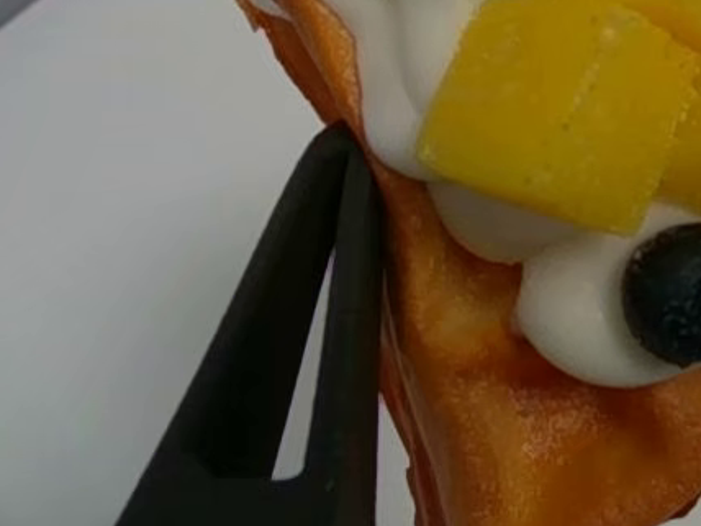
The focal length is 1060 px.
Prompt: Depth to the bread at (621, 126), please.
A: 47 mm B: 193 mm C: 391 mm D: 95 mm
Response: D

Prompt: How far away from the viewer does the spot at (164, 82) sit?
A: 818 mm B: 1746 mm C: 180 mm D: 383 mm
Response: D

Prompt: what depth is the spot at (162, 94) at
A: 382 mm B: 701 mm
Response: A

